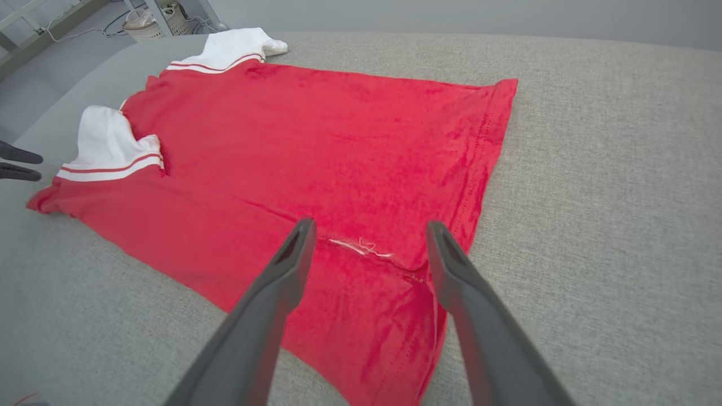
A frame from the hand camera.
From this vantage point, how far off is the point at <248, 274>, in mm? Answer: Approximately 198 millimeters.
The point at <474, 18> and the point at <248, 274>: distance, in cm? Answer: Approximately 53.0 centimeters.
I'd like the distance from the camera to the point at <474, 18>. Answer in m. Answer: Approximately 0.462 meters.
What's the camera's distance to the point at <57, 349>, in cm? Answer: Approximately 22.5 centimeters.
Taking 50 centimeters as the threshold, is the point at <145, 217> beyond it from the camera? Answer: No.
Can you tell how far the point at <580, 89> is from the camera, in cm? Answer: Approximately 22.9 centimeters.
